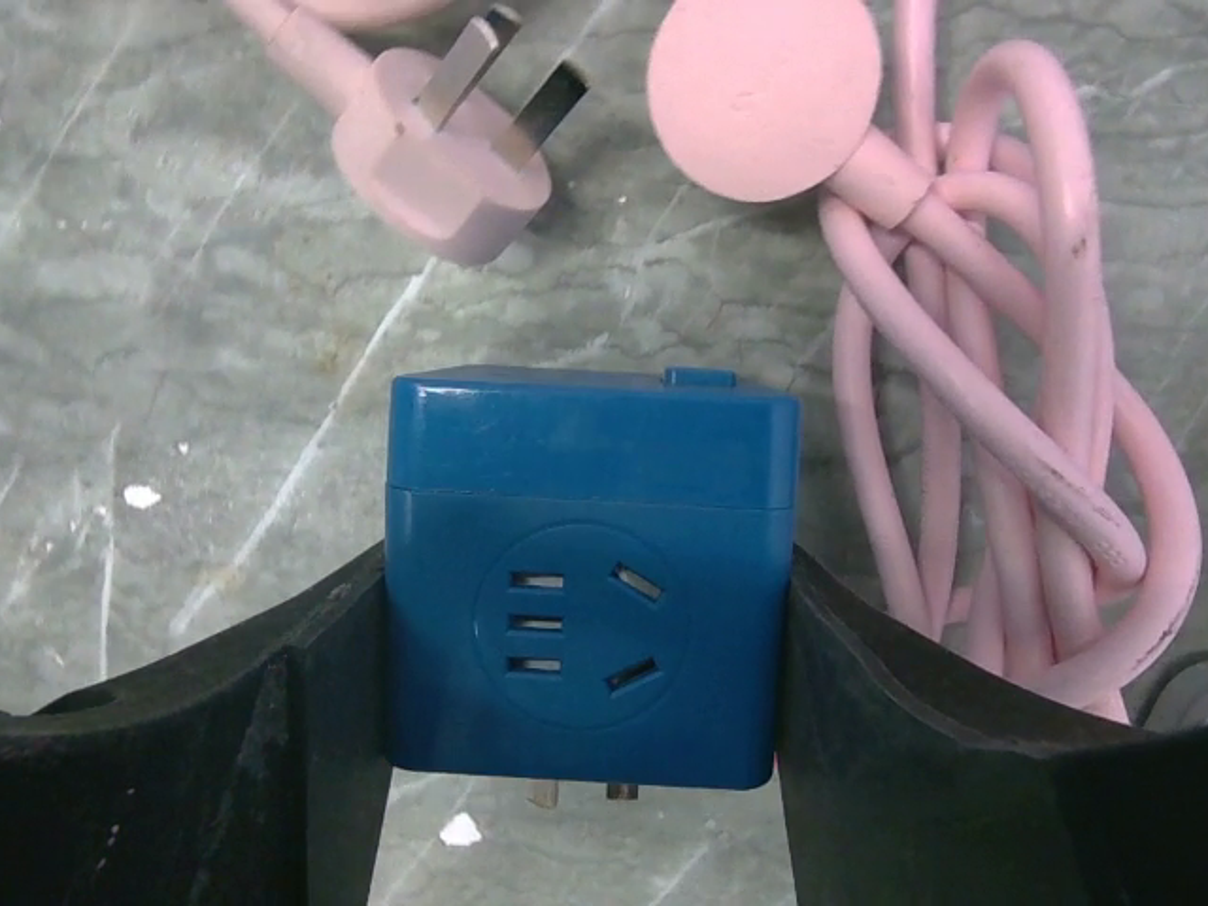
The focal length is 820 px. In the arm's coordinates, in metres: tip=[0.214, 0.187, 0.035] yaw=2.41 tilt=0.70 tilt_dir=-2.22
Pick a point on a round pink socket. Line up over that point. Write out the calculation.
Round pink socket: pixel (765, 65)
Going straight down, the gripper lands at: (591, 552)
Gap right in the image ≈ 0.029 m
Gap up in the image ≈ 0.081 m
Image right, in the arm's axes = (cos(yaw), sin(yaw)) = (cos(2.41), sin(2.41)) = (-0.744, 0.668)
Image up, in the arm's axes = (-sin(yaw), cos(yaw)) = (-0.668, -0.744)
Move = gap right * image right + gap up * image up = 0.029 * (-0.744, 0.668) + 0.081 * (-0.668, -0.744) = (-0.076, -0.041) m
Goal = tip + move = (0.214, 0.187) + (-0.076, -0.041) = (0.138, 0.146) m
Length of the move = sqrt((-0.076)^2 + (-0.041)^2) = 0.086 m
Lined up already (within 0.02 m)? 0.086 >= 0.02, so no
